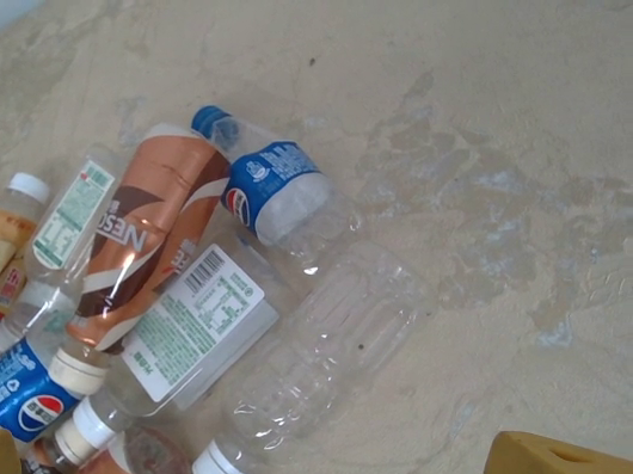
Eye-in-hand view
### Which vertical rule-of-thirds line is the blue label near (16, 388) farther from: left or right?
Right.

### If someone said the camera shows the blue label near (16, 388) on the gripper's right, would you agree or disagree?
Disagree.

### Going to the green-printed label near (55, 241) and then back again, does the gripper move leftward first, in the camera's view?
Yes.

### Reading the image from its top edge downward, does the green-printed label near (55, 241) come after the blue label near (16, 388)?
No.

